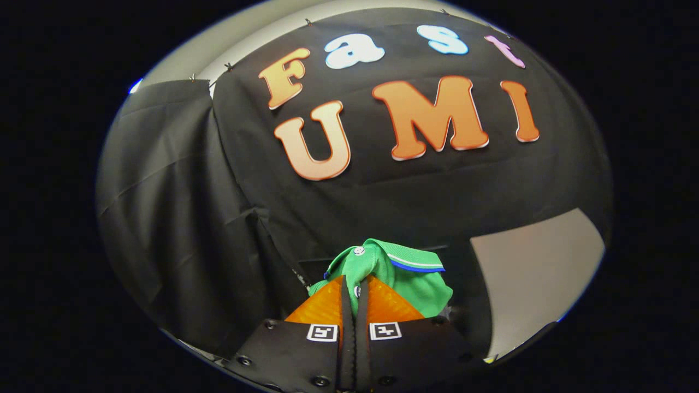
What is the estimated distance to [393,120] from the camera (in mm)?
537

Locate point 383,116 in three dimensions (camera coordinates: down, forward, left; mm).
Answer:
(-327, 540, -100)

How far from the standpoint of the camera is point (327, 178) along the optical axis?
0.696 m

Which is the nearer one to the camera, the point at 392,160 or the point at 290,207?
the point at 392,160

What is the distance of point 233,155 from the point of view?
68.5 centimetres

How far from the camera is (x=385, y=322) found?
0.225ft

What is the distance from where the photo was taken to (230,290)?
0.572m

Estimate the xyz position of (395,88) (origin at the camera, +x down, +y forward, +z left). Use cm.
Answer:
(-44.1, 47.9, -14.0)

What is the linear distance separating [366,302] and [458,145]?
0.629m

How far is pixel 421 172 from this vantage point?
0.598 metres

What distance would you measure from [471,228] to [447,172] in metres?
0.313

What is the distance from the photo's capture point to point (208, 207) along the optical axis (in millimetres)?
598

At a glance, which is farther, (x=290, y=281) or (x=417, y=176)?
(x=290, y=281)

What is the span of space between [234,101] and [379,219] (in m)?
1.006

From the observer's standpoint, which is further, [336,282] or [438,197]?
[438,197]

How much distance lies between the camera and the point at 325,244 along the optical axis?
0.856 meters

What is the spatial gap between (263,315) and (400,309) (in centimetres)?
101.3
